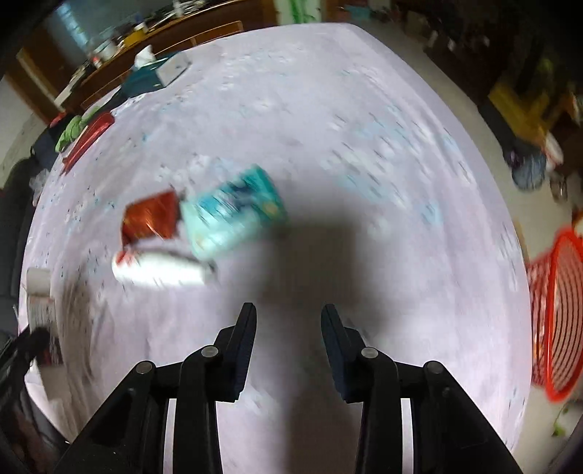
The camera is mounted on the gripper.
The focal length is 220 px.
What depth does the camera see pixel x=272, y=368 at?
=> 139 mm
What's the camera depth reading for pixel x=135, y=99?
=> 313 mm
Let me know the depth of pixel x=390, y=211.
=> 161 mm
